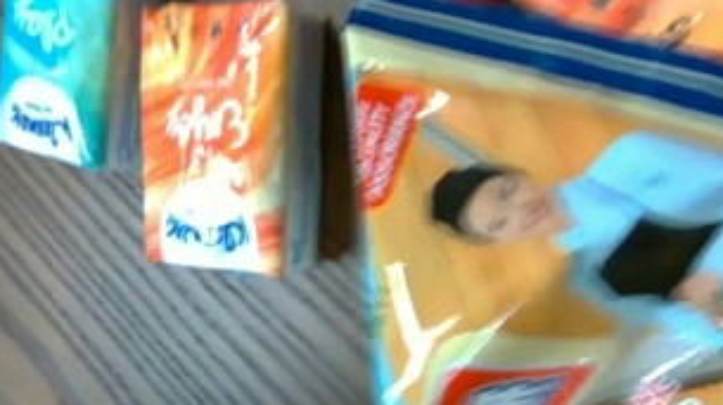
What's the minimum gripper opening that fits around the orange Kleenex pack at (231, 50) (inches)? Answer in a sentence.
Measured across, the orange Kleenex pack at (231, 50) comes to 2.0 inches.
How far would I have to move to get from the large yellow snack bag at (664, 230) to the orange Kleenex pack at (231, 50) in a straight line (inches)? Answer in a sentence.
From the large yellow snack bag at (664, 230) to the orange Kleenex pack at (231, 50) it is 4.7 inches.
Pick the farther one: the large yellow snack bag at (664, 230) or the orange Kleenex pack at (231, 50). Answer in a sentence.
Between the large yellow snack bag at (664, 230) and the orange Kleenex pack at (231, 50), the one lying at greater depth is the orange Kleenex pack.
How long would the orange Kleenex pack at (231, 50) be if I held it up to a ruler (inches)? Answer in a sentence.
The estimated length of the orange Kleenex pack at (231, 50) is 2.8 inches.
